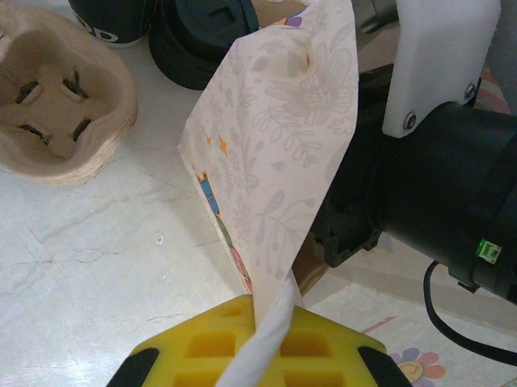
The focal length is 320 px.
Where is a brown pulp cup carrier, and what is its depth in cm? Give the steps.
Position in the image: (69, 94)
Edge pixels: (68, 20), (68, 181)
Size in pixels = 181 - 20 = 161 px
Physical size ≈ 11.3 cm
Depth = focal length × physical size / size in pixels = 320 × 11.3 / 161 = 22.5 cm
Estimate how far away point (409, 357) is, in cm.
37.3
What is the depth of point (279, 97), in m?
0.092
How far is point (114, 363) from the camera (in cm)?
27.0
